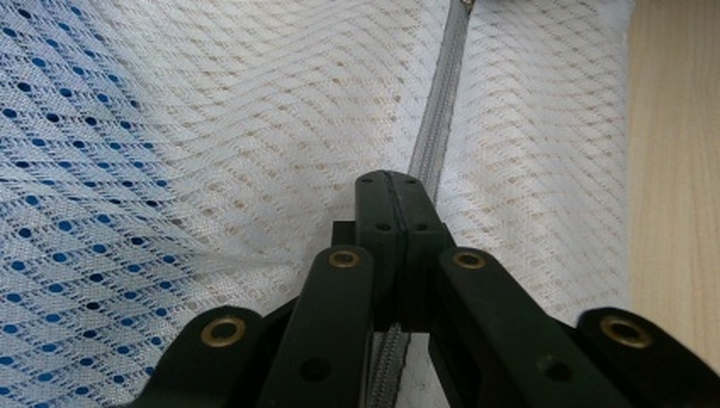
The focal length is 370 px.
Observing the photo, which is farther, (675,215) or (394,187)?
(675,215)

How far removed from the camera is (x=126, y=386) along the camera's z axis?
0.077 metres

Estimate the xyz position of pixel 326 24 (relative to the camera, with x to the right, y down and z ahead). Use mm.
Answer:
(-11, -60, 123)

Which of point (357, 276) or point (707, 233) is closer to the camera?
point (357, 276)

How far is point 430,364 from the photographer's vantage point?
0.088 m

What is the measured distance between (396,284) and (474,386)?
25mm

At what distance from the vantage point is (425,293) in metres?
0.076

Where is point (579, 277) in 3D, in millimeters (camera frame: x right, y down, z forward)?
(61, 20, 101)

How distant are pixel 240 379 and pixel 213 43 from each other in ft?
0.333

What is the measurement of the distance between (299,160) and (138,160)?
0.134 feet

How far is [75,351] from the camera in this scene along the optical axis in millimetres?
77

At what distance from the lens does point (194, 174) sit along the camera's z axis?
96mm

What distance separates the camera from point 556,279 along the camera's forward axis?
100 mm

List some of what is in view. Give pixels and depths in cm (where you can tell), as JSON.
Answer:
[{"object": "garment", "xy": [51, 211]}, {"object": "zipper", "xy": [437, 135], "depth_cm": 11.3}]

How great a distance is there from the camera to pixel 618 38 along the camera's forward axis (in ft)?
0.434

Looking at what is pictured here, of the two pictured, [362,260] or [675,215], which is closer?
[362,260]

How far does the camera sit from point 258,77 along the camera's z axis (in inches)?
4.36

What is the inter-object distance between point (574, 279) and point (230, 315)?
0.090 meters
